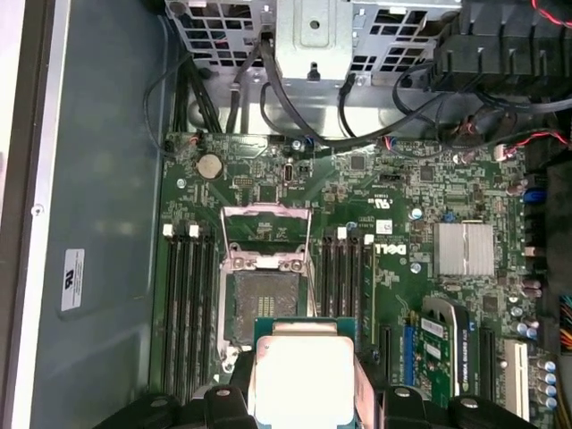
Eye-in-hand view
In three-dimensional space, how far apart are the spot at [37, 253] and the spot at [76, 103]? Use a full sentence.

Measured in 3D, the distance from the spot at [37, 253] to the spot at [76, 103] is 7.4 cm.

How much farther from the viewer is the spot at [389, 200] than the spot at [37, 253]? Use a full sentence.

The front-to-back separation from the spot at [37, 253] back to the spot at [389, 200] is 15.6 cm.

Is the distance from the camera to the spot at [393, 199] greater than the distance to the spot at [76, 103]? True or false?

true

Is it the case that the spot at [318, 210] lies farther from the camera than the spot at [350, 57]? True or false?

true

Where along the depth axis is the spot at [178, 172], counting from the camera? Use a full sentence.

Relative to the camera, the spot at [178, 172] sits at a depth of 29.6 cm.

